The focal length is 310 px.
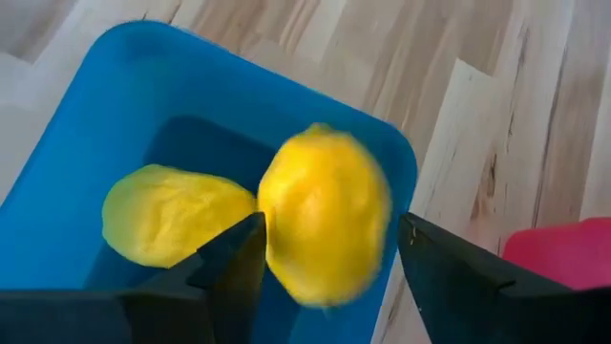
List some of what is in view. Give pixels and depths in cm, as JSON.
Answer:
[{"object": "yellow fruit", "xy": [325, 225], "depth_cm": 10.6}]

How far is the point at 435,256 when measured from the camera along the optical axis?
0.079 m

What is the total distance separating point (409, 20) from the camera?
0.207 meters

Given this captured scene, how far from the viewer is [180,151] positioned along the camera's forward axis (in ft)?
0.524

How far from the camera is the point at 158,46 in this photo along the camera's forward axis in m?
0.107

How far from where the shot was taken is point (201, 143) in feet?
0.534

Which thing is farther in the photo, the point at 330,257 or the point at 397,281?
the point at 397,281

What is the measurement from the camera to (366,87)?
0.192 metres

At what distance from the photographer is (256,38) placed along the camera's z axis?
18.1 cm

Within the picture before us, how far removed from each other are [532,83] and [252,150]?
208mm

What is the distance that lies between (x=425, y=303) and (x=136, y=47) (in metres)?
0.122

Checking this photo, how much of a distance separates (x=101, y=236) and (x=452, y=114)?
0.699 ft

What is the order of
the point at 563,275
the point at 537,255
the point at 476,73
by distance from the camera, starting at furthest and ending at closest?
the point at 476,73, the point at 537,255, the point at 563,275

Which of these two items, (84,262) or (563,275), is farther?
(563,275)

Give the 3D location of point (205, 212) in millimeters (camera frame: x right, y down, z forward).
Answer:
(-38, 14, 116)

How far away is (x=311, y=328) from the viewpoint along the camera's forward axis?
0.164 metres

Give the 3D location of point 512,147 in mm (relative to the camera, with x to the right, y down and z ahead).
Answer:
(141, -19, 211)

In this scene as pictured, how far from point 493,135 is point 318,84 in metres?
0.125
